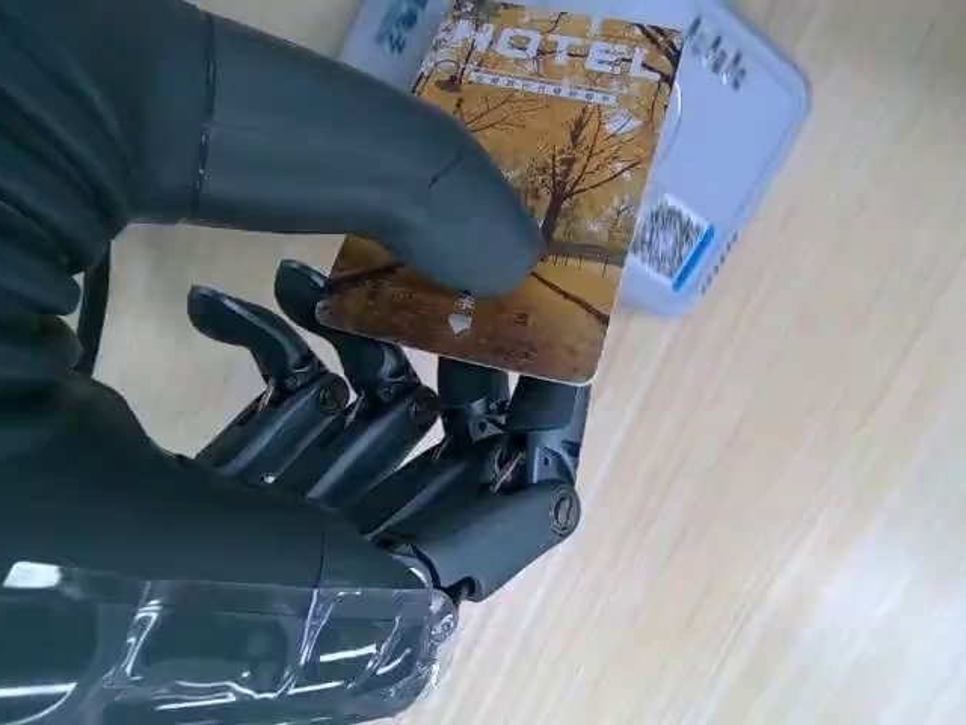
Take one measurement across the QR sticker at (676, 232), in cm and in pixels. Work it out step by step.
True size ~ 2.2 cm
Endpoints: (651, 268), (691, 212)
Apparent size = sqrt((691 - 651)**2 + (268 - 212)**2) = 69 px
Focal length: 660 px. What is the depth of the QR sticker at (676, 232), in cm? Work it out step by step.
Depth = focal length * true size / apparent size = 660 * 2.2 / 69 = 21.0 cm
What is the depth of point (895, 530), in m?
0.32
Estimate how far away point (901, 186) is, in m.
0.26
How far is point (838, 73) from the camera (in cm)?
23.5
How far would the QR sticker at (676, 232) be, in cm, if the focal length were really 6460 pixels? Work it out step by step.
Depth = focal length * true size / apparent size = 6460 * 2.2 / 69 = 206.0 cm
